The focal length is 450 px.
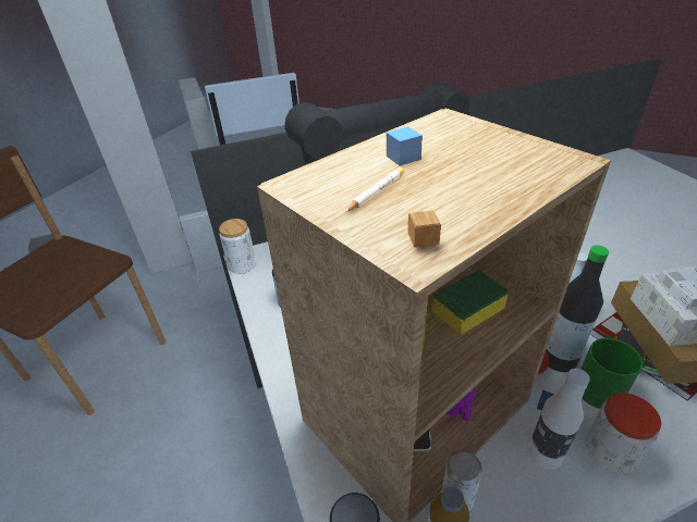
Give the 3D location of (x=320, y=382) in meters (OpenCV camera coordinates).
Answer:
(-0.044, 0.194, 0.726)

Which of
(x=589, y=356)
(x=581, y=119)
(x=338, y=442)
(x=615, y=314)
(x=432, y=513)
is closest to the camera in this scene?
(x=432, y=513)

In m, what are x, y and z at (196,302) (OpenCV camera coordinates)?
(-0.728, 0.201, 2.178)

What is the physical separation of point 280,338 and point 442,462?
1.516 ft

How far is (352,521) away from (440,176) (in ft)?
1.66

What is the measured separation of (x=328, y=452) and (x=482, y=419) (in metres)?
0.30

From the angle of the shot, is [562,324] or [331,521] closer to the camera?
[331,521]

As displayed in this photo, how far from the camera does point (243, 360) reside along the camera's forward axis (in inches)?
74.45

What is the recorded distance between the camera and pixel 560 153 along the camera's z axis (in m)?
0.61

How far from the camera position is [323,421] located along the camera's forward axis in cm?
80.6

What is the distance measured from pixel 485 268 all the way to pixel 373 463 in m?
0.39

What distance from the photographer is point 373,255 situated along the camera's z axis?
0.46m

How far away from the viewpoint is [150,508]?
1442mm

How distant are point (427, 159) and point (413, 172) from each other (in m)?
0.04

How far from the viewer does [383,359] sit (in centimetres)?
52.1

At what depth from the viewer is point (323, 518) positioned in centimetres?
76.8

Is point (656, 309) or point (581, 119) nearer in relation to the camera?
point (656, 309)

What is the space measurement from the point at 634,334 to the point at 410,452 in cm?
68.7

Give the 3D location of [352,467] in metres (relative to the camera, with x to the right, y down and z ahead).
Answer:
(0.007, 0.361, 0.796)

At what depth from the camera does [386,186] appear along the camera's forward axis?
55.9 centimetres

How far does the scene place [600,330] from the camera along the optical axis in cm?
103.9

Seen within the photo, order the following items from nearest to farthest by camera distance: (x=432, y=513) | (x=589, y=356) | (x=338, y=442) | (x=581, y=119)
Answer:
(x=432, y=513)
(x=338, y=442)
(x=589, y=356)
(x=581, y=119)
